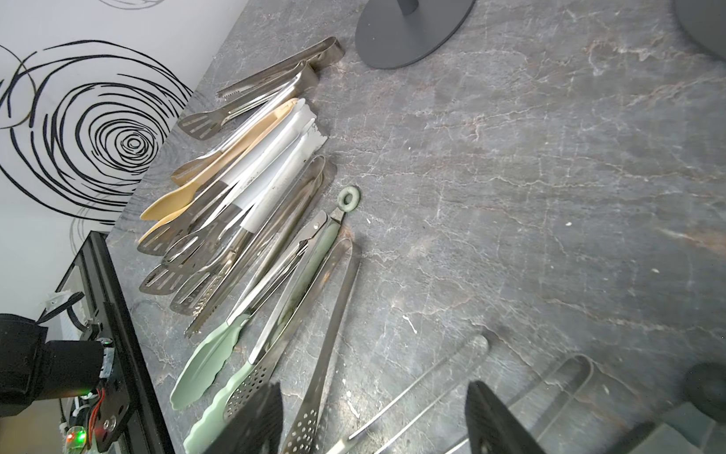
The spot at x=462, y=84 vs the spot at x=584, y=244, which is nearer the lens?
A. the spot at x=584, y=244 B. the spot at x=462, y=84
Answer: A.
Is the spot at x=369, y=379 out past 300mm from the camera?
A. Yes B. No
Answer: B.
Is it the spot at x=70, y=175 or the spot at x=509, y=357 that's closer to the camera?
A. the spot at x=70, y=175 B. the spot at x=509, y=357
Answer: B.
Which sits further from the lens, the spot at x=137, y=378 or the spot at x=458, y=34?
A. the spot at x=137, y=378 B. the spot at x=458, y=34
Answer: A.
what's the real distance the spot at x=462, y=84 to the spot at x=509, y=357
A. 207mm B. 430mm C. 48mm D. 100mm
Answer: A.
